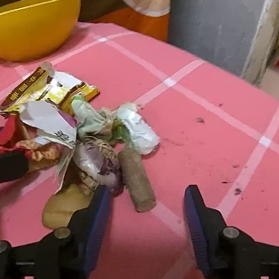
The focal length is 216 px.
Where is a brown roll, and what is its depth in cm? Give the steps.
Pixel: (136, 180)
Endpoints: (123, 148), (147, 211)
Span in the image = sqrt((147 - 123)**2 + (211 - 148)**2) = 67 px
True span ~ 4.2 cm
Depth = focal length * true span / span in the image = 216 * 4.2 / 67 = 13.5 cm
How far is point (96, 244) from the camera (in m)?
0.082
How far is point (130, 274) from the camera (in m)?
0.098
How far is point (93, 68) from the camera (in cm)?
20.6
